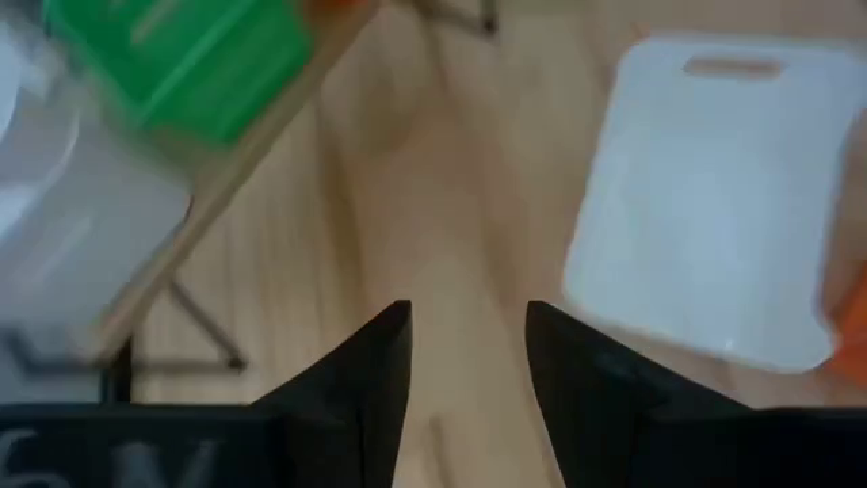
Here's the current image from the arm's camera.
The green basket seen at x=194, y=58 — how far ahead of the fingertips along the approach axis?
A: 14.7 centimetres B: 4.3 centimetres C: 7.9 centimetres D: 27.1 centimetres
A
how do i move the hand so it points straight at the green basket, left/right and up/down
A: right: 13.5 centimetres, then down: 7.0 centimetres B: left: 13.5 centimetres, then up: 7.0 centimetres C: left: 13.5 centimetres, then down: 7.0 centimetres D: right: 13.5 centimetres, then up: 7.0 centimetres
B
